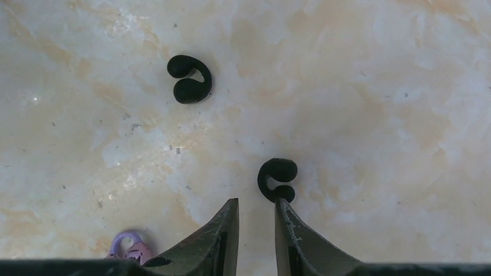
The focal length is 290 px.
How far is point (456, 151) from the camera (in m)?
0.18
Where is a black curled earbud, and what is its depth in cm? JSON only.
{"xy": [191, 90], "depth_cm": 15.9}
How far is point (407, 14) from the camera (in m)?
0.17
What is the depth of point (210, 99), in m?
0.17
